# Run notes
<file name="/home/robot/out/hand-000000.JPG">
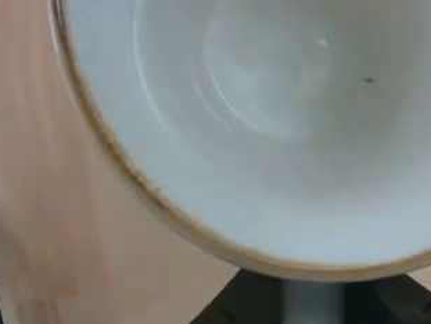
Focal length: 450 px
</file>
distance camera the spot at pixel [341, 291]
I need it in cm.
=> 9.0
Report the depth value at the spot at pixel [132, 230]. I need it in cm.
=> 20.7
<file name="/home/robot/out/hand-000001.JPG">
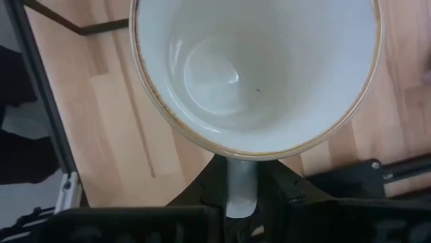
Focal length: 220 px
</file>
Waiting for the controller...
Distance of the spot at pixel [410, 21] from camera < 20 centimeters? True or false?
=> False.
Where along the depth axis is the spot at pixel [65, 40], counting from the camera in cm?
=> 29.2
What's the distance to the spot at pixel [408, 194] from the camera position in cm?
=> 33.2
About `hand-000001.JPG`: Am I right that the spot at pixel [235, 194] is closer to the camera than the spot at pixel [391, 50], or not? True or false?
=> True.
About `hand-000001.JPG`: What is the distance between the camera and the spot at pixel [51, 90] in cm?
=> 29.8
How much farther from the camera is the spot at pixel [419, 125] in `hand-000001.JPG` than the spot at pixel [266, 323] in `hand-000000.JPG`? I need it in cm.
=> 26.9
